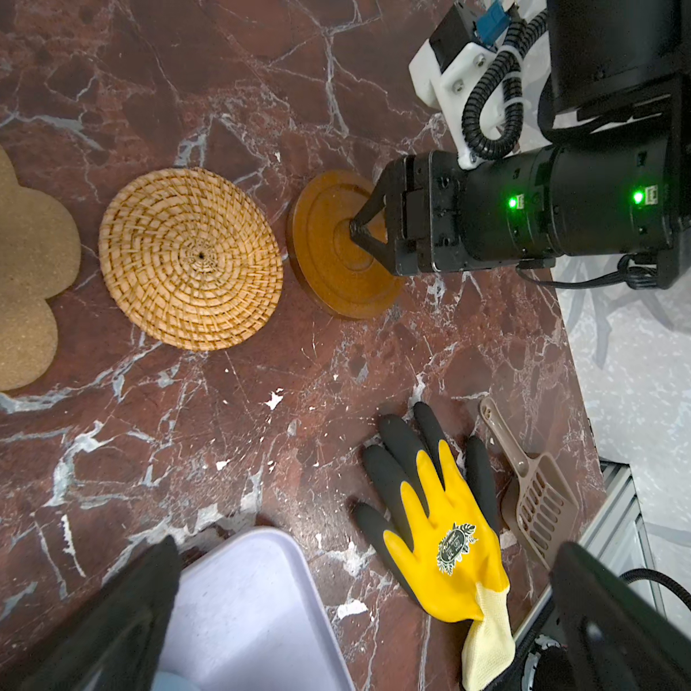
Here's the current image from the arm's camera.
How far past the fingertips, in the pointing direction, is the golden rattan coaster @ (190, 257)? Around 0.176 meters forward.
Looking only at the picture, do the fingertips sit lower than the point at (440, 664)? No.
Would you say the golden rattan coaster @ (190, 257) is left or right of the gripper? Should be left.
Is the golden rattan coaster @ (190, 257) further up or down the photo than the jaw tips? The golden rattan coaster @ (190, 257) is further up in the photo.
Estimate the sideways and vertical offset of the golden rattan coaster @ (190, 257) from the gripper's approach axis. It's 0.103 meters left and 0.025 meters up.
